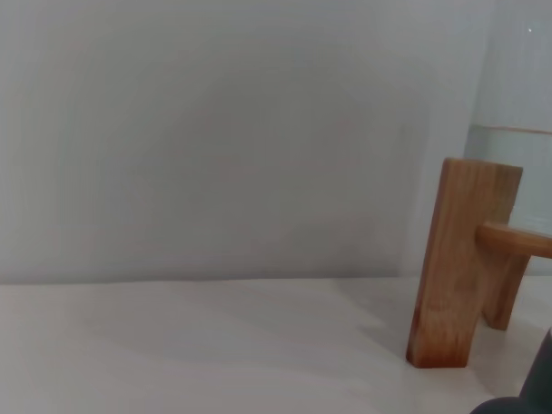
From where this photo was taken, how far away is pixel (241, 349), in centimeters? Pixel (241, 349) sits about 36.2 centimeters away.
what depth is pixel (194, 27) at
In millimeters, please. I'd say 449 millimeters.
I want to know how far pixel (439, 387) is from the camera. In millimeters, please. The camera is 350 millimeters from pixel (439, 387).
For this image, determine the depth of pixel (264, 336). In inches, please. 15.3 inches, roughly.
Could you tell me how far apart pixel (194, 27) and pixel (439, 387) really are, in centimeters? Looks like 32.3 centimeters.
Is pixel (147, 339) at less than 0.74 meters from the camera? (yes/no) yes
